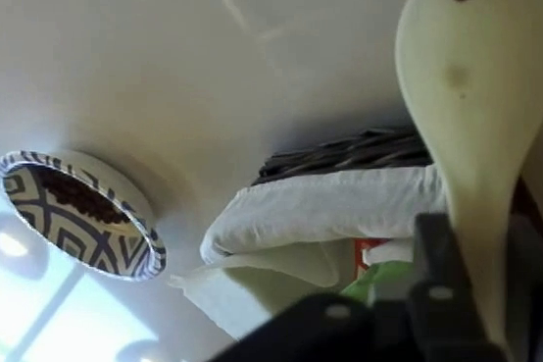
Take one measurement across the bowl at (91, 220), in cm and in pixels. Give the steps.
Actual span ≈ 14.6 cm
Edges: (4, 155), (166, 258)
Span in pixels = √((166 - 4)² + (258 - 155)²) = 192 px
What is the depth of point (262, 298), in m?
0.416
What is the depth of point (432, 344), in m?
0.106
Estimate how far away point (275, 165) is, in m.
0.436
